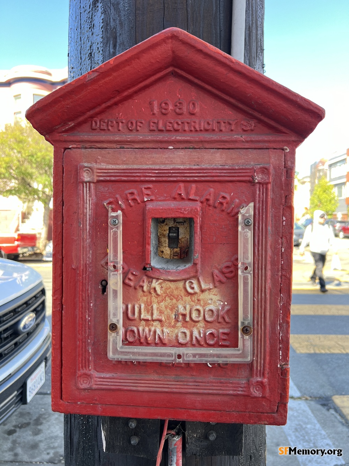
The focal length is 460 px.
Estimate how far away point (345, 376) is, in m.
3.67
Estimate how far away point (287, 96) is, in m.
1.51
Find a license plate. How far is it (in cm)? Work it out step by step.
Pixel: (35, 381)
Opposite edges: (26, 401), (44, 361)
Span in the image = √((44 − 26)² + (401 − 361)²) = 44 px
Physical span ≈ 28.0 cm
Distance from the camera = focal length × physical span ÷ span in the image = 460 × 28.0 ÷ 44 = 292.7 cm
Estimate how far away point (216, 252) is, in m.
1.58
